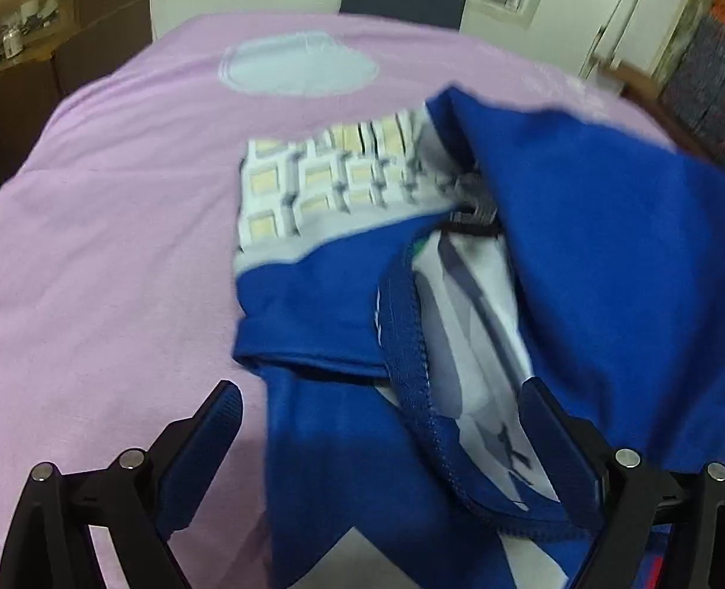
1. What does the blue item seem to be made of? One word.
Fabric
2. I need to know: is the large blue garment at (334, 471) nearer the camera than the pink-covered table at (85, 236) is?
Yes
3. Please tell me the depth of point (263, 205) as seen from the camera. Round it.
Around 7 inches
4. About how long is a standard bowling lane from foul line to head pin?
It is about 18 meters, or 60 feet, long.
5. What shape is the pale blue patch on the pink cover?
The pale blue patch is roughly round.
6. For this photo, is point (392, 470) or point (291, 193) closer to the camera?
Point (392, 470)
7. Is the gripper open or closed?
The gripper is open.
